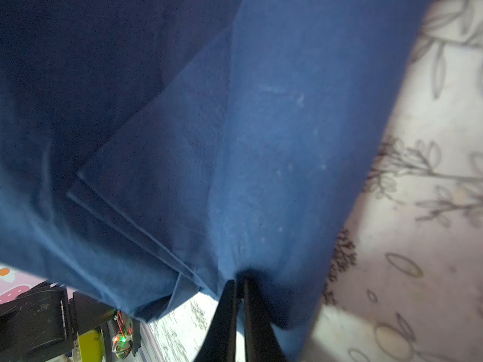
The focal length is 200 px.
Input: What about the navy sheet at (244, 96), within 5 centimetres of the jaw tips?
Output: No
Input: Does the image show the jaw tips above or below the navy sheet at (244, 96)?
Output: Below
